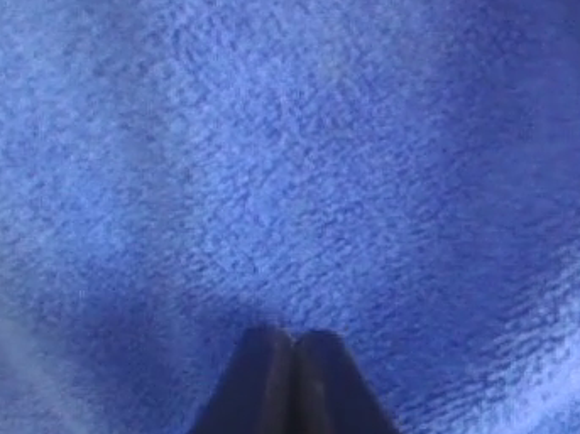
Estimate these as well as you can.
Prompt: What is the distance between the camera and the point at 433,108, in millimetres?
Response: 113mm

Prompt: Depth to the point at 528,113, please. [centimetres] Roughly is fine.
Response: 11cm

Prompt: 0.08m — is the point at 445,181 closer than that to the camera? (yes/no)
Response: no

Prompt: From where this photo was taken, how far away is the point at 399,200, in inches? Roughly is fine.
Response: 5in

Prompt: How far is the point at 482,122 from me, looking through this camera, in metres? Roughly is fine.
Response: 0.11m

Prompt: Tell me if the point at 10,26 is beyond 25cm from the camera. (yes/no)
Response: no

